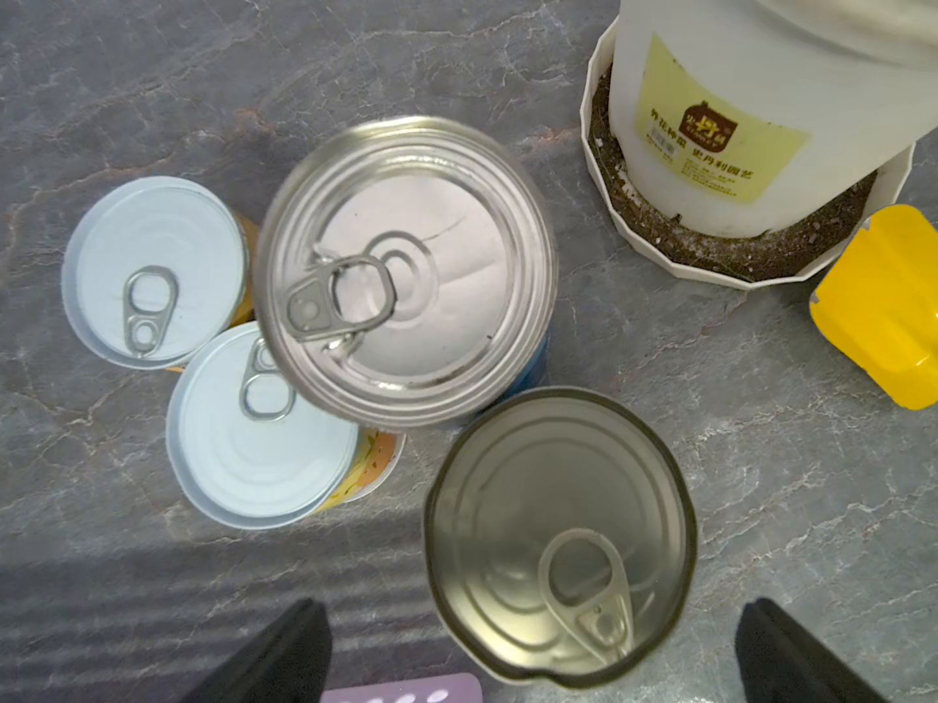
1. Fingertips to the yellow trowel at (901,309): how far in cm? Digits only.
23.2
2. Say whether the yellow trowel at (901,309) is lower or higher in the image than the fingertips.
higher
